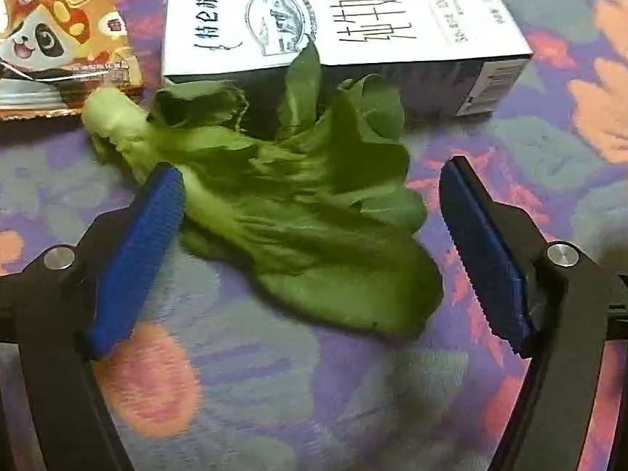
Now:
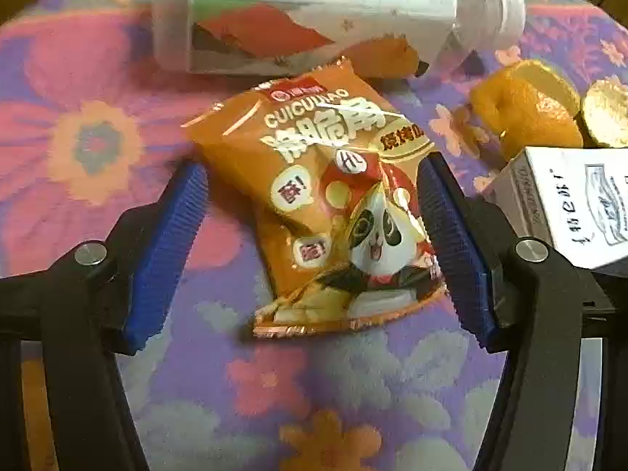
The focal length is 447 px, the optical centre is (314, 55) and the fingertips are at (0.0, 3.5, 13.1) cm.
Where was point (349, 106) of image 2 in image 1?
out of view
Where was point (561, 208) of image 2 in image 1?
[194, 17]
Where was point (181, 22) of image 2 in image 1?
out of view
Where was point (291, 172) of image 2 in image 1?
out of view
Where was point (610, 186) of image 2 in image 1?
[296, 0]
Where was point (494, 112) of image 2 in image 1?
out of view
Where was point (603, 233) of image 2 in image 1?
[260, 44]
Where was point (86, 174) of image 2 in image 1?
out of view
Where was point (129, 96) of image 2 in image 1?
out of view
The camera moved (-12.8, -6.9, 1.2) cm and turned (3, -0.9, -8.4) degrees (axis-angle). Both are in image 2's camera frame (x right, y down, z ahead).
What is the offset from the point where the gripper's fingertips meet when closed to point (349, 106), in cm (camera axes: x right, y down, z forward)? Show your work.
In image 1: out of view, so can't triangulate
Estimated depth ≈ 16.6 cm
Right of the camera = (x − centre x) × depth ÷ focal length = (349 − 314) × 16.6 ÷ 447 = 1.3 cm
Down from the camera = (y − centre y) × depth ÷ focal length = (106 − 55) × 16.6 ÷ 447 = 1.9 cm
Offset = (right, down, depth) − fingertips = (1.3, 1.9, 16.6) − (0.0, 3.5, 13.1) = (1.3, -1.6, 3.5) cm
If I closed now, would that point be between the fingertips? no
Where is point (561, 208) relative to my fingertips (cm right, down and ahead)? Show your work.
In image 1: (194, 17)
Lens distortion: too large to triangulate
Estimated depth ≈ 14.0 cm
Right of the camera ≈ 9.2 cm
Down from the camera ≈ 5.7 cm
Offset = (right, down, depth) − fingertips = (9.2, 5.7, 14.0) − (0.0, 3.5, 13.1) = (9.2, 2.2, 0.9) cm
If I closed now, would that point be between the fingertips? no
